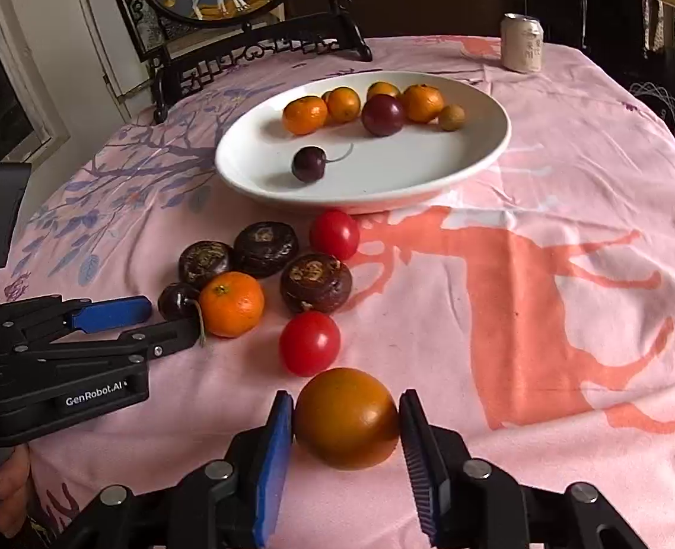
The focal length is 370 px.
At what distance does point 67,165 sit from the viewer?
1.091 m

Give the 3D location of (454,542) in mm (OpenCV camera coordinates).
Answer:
(24, 55, 58)

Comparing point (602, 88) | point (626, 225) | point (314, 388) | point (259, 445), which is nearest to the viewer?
point (259, 445)

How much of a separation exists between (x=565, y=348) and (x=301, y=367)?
13.4 centimetres

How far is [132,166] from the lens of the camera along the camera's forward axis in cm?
43.8

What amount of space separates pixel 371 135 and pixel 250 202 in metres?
0.129

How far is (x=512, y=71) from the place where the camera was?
0.443 meters

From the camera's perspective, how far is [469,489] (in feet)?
0.218

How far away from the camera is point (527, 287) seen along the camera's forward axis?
0.188 meters

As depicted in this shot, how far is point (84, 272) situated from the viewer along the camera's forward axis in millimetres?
288

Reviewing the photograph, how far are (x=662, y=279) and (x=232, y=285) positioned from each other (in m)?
0.264

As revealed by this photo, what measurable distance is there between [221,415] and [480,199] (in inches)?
8.59

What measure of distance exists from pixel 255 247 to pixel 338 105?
192 mm

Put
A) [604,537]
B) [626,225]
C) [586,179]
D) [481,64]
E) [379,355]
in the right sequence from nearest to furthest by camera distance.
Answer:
[604,537], [379,355], [626,225], [586,179], [481,64]

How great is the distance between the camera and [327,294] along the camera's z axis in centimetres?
19.2

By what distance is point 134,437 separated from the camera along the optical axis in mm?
165

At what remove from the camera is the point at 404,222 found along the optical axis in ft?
0.797

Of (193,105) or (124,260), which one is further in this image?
(193,105)

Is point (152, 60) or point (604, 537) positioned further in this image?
point (152, 60)

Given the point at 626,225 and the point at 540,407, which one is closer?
the point at 540,407

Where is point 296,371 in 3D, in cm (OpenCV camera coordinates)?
(-1.9, 4.6, 16.8)

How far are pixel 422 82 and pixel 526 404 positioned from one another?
1.126 ft

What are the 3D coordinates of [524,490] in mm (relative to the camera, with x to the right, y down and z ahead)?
(44, 50, 66)
